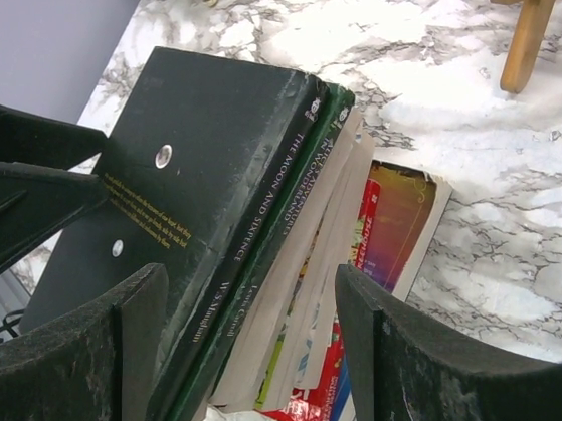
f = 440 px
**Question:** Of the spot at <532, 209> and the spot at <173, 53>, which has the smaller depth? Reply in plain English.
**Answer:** In this photo, of the spot at <532, 209> and the spot at <173, 53>, the one closer to the camera is the spot at <173, 53>.

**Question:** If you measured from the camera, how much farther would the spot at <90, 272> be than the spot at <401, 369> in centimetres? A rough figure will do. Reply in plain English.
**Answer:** The spot at <90, 272> is more remote from the camera than the spot at <401, 369> by 18 centimetres.

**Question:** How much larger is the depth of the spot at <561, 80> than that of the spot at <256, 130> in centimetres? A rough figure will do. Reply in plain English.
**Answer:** Measured from the camera, the spot at <561, 80> sits behind the spot at <256, 130> by 13 centimetres.

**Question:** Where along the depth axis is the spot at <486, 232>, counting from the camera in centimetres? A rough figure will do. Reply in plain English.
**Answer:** From the viewpoint of this photo, the spot at <486, 232> is 33 centimetres away.

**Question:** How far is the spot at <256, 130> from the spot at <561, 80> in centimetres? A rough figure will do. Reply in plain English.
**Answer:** The straight-line distance between the spot at <256, 130> and the spot at <561, 80> is 26 centimetres.

